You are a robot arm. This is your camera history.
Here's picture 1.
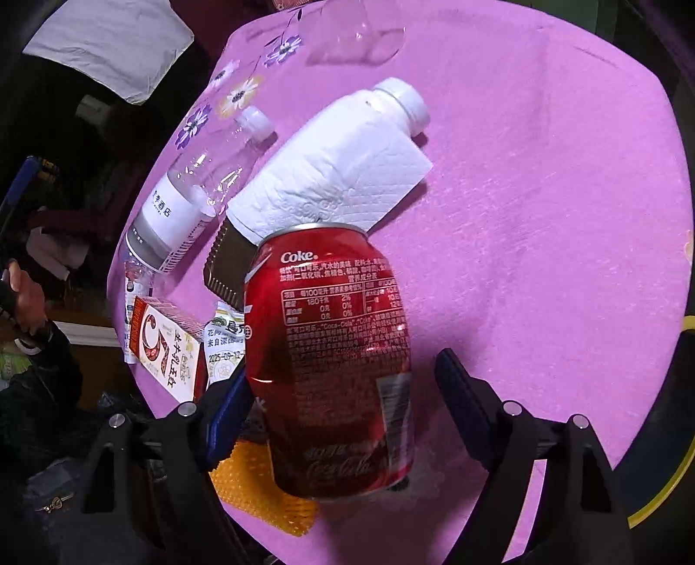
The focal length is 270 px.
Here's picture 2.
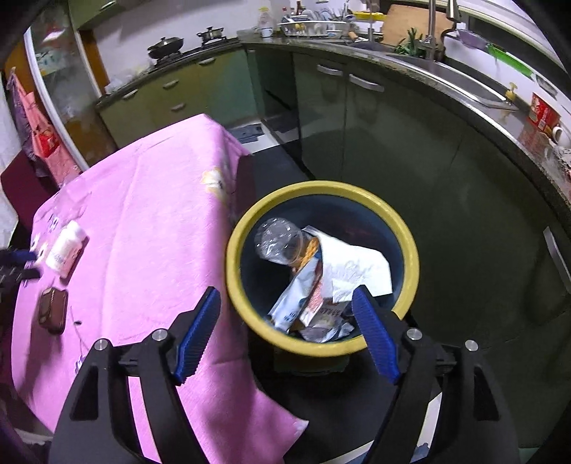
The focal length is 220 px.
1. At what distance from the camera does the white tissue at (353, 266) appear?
0.260 meters.
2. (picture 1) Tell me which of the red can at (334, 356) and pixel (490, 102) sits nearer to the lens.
The red can at (334, 356).
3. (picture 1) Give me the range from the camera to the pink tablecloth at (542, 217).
0.109 meters.
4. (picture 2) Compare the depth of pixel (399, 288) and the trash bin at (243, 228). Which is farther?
The trash bin at (243, 228).
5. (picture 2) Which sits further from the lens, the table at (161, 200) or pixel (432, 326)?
Pixel (432, 326).
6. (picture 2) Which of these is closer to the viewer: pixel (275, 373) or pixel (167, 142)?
Pixel (167, 142).
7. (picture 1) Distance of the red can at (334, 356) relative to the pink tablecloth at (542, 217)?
0.124 meters.
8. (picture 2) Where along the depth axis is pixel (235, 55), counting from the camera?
1.237 meters.
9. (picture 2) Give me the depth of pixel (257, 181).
1.326 meters.
